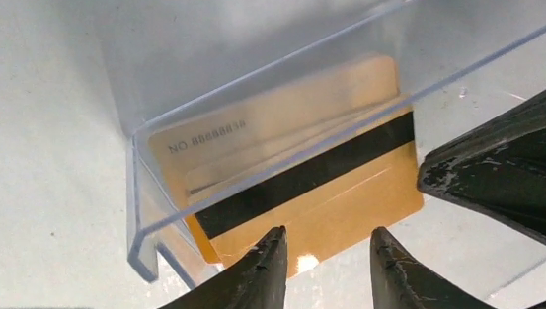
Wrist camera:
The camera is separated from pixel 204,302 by 0.083m.
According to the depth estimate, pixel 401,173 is 0.182m from the camera.
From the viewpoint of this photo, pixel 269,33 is 0.144m away.
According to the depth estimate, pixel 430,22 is 0.160m from the camera.
